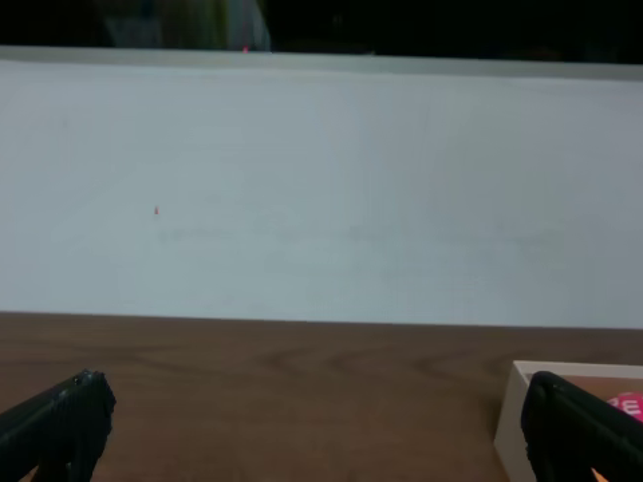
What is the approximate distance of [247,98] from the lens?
0.552 meters

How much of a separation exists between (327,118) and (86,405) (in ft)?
1.693

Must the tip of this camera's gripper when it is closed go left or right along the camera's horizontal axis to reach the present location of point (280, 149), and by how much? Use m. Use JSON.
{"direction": "left", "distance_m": 0.051}

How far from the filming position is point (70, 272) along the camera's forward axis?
2.071 ft

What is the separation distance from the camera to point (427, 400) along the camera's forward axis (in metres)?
0.510

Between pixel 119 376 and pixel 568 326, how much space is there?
64.7 centimetres

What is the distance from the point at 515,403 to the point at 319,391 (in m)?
0.215

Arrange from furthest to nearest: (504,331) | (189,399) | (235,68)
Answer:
(504,331) > (235,68) > (189,399)

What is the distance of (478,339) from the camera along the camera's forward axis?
0.639 m

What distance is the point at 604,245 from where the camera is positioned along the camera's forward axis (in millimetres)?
630

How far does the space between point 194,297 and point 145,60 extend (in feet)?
1.092

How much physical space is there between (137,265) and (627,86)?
27.61 inches

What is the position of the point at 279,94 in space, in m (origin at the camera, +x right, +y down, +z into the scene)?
(-0.054, -0.186, 0.551)

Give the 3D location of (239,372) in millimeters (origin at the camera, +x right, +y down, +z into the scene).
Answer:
(-104, 165, 540)

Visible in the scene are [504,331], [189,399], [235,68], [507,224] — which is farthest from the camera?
[504,331]

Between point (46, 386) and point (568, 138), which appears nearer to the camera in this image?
point (46, 386)

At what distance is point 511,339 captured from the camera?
0.643m

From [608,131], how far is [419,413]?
0.437 m

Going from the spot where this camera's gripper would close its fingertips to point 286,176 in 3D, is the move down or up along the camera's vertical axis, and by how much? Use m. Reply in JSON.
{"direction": "up", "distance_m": 0.121}

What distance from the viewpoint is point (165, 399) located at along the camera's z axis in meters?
0.490

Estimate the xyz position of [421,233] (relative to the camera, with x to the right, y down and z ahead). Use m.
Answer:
(0.140, -0.010, 0.617)

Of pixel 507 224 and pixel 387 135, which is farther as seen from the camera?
pixel 507 224

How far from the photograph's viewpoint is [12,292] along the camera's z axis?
2.103 ft

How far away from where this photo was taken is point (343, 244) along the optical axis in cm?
62.0

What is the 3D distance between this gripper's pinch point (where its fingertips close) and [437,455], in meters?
0.402

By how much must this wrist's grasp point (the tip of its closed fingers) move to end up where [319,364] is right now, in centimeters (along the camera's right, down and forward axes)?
(0.0, 12.7, 47.1)

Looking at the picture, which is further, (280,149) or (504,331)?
(504,331)
